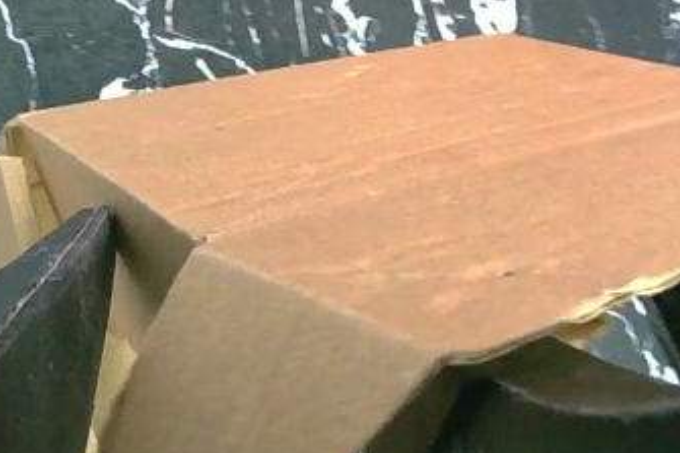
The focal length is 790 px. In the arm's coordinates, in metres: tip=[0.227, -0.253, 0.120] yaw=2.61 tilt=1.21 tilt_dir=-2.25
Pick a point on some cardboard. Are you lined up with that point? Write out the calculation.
Cardboard: pixel (350, 228)
Spot straight below the gripper: (224, 232)
Error right in the picture ≈ 0.007 m
Error up in the picture ≈ -0.004 m
Picture right, in the arm's axes = (cos(yaw), sin(yaw)) = (cos(2.61), sin(2.61)) = (-0.862, 0.507)
Picture up, in the arm's axes = (-sin(yaw), cos(yaw)) = (-0.507, -0.862)
Move = error right · picture right + error up · picture up = 0.007 · (-0.862, 0.507) + (-0.004) · (-0.507, -0.862) = (-0.004, 0.007) m
Target = tip + move = (0.227, -0.253) + (-0.004, 0.007) = (0.223, -0.246) m
Distance to move = √((-0.004)² + 0.007²) = 0.008 m
Lined up (within 0.02 m)? 0.008 < 0.02, so yes
